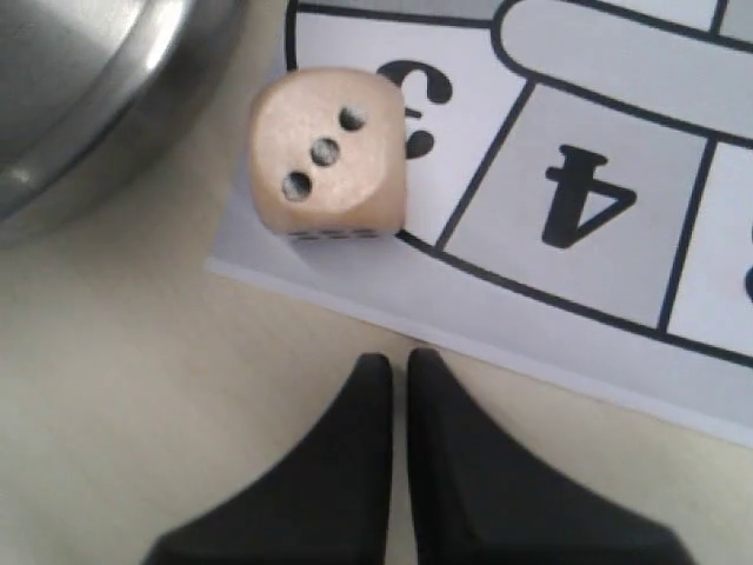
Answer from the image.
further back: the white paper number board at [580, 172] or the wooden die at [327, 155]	The white paper number board.
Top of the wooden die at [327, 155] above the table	3.1 centimeters.
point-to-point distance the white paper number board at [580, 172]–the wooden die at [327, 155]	5.9 centimeters.
